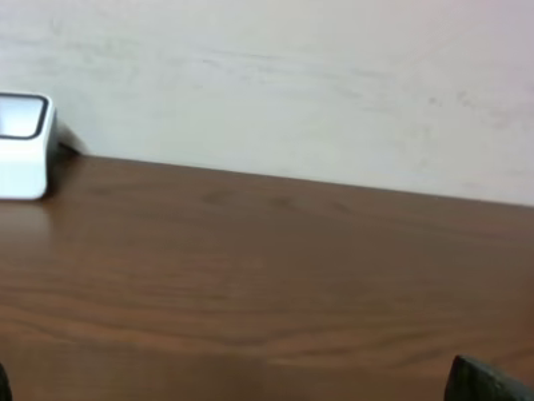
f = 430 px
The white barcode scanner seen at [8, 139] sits 17.5in from the gripper's fingertips.
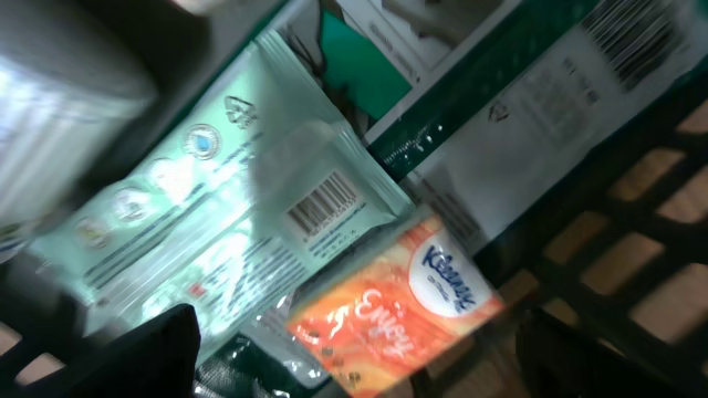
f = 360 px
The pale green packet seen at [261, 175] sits 2.6in from the gripper's fingertips.
